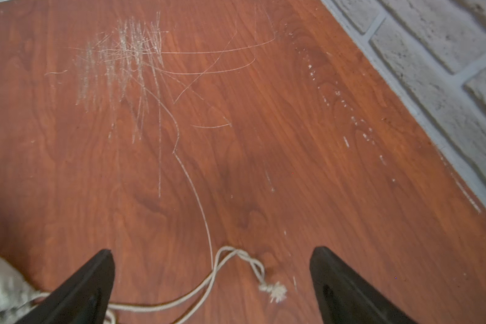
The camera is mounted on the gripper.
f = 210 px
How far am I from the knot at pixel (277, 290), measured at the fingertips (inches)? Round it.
4 inches
